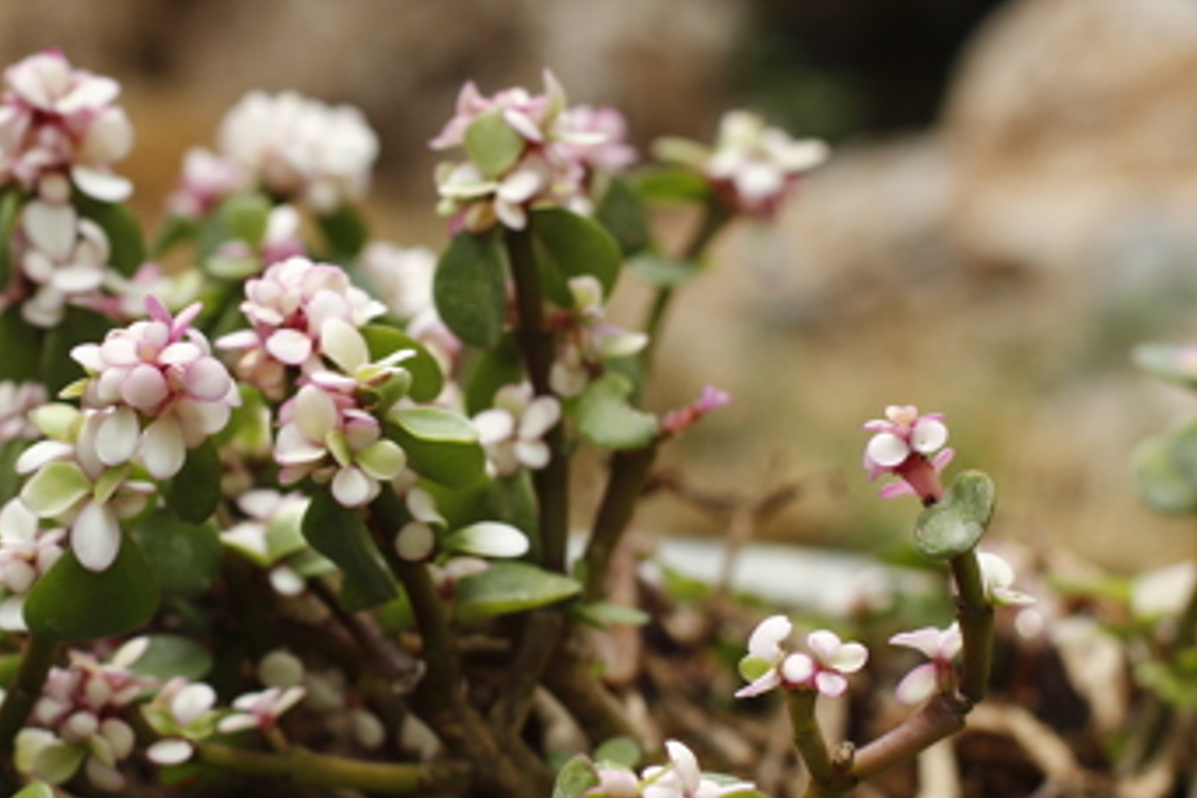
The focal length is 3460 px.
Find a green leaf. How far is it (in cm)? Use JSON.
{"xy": [96, 596], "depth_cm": 33.1}
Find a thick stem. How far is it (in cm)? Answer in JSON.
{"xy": [540, 386], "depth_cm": 37.5}
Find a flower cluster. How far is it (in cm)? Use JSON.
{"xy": [281, 155], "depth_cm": 41.2}
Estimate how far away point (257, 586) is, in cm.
37.5
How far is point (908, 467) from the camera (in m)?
0.328
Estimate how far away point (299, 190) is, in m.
0.414
